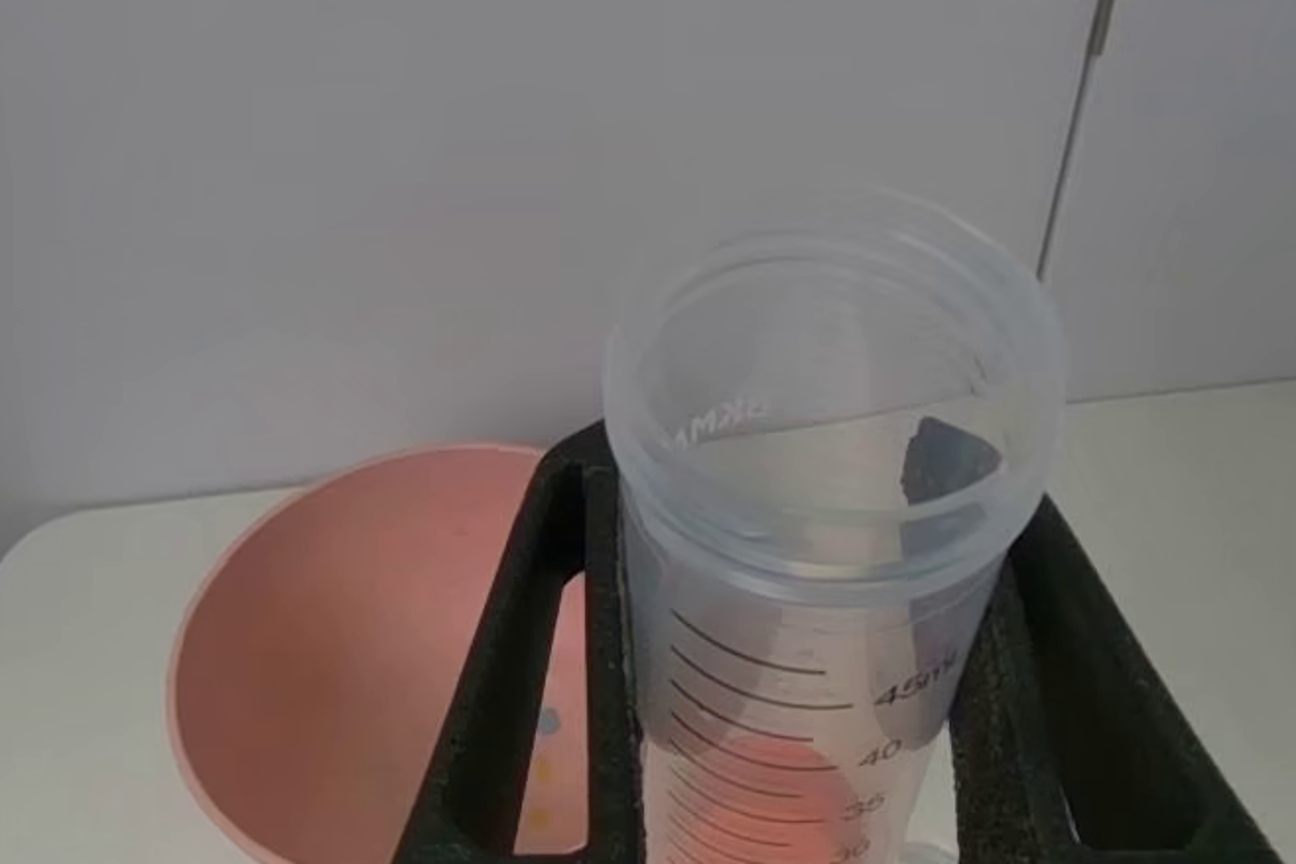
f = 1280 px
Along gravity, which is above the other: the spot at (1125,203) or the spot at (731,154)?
the spot at (731,154)
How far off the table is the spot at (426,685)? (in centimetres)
1.7 centimetres
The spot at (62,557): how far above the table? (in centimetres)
0.0 centimetres
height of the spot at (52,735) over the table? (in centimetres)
0.0 centimetres
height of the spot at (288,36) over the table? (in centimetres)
18.7 centimetres
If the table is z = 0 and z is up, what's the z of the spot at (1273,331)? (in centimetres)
2.6 centimetres
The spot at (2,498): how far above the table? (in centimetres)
1.7 centimetres
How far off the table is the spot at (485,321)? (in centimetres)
7.5 centimetres
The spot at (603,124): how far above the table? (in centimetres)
14.7 centimetres
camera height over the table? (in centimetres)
36.3 centimetres
